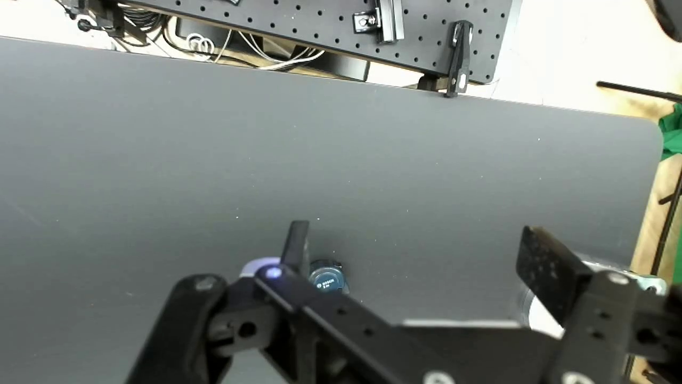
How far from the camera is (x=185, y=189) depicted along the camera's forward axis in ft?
1.826

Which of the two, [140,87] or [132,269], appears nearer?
[140,87]

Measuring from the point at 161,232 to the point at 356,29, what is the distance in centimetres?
40.3

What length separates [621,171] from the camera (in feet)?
2.299

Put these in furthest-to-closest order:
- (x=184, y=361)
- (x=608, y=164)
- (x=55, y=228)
1. (x=608, y=164)
2. (x=55, y=228)
3. (x=184, y=361)

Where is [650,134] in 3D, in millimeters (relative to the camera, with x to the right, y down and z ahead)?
(549, -107, 699)

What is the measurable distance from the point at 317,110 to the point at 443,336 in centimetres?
50.6

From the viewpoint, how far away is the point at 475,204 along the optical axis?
655 mm

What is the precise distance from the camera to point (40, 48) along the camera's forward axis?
0.485 m

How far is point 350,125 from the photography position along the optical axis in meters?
0.584

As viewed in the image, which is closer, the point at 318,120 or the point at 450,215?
the point at 318,120

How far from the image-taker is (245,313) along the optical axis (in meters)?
0.111

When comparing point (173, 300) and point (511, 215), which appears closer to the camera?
point (173, 300)

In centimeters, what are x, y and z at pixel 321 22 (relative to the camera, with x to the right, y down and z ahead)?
(-3.1, -23.9, 54.5)

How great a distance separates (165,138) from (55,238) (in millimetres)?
205

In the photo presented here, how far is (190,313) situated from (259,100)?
490 millimetres

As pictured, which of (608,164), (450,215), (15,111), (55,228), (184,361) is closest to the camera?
(184,361)

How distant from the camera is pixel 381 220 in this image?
0.626 meters

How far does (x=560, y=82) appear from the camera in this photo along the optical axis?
162.9 cm

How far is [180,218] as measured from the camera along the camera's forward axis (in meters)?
0.564

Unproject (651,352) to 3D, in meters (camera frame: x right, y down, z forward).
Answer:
(0.090, 0.046, 0.114)

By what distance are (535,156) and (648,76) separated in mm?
1527

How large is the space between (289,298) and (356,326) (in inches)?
0.90
